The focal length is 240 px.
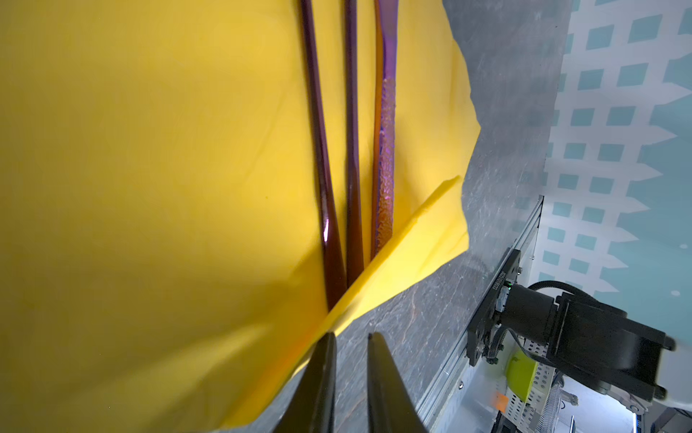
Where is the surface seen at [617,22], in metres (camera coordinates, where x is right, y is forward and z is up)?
(0.436, 0.394, 0.285)

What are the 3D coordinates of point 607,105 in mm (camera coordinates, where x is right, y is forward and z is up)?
(460, 433, 172)

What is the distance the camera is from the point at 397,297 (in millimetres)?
158

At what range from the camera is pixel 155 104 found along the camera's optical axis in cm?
5.6

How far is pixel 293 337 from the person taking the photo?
0.327 feet

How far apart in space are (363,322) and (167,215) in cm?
10.9

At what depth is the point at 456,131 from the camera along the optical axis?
17.0 centimetres

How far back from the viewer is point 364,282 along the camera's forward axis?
0.110m

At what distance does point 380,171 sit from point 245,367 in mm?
91

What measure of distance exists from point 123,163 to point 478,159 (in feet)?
0.760

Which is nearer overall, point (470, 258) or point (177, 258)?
point (177, 258)

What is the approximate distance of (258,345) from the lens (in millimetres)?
88

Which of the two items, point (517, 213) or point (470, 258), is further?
point (517, 213)

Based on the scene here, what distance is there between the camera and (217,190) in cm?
6.9

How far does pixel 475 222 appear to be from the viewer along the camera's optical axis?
240mm

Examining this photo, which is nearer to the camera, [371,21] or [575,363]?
[371,21]

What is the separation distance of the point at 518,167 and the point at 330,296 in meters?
0.333

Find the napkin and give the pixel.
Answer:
(412, 247)
